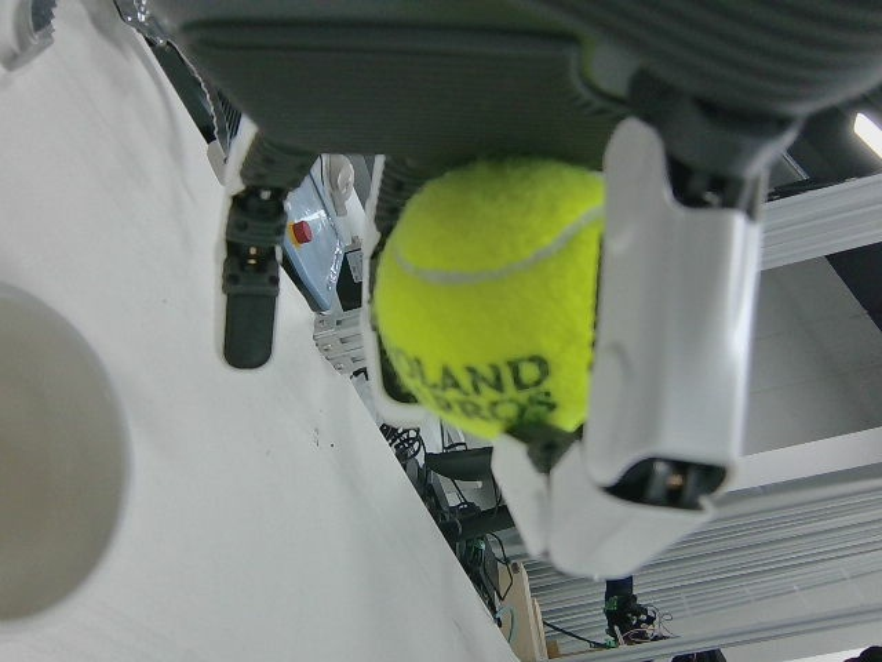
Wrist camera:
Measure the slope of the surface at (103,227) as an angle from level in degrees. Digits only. 0
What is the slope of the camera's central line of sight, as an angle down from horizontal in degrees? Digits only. 9
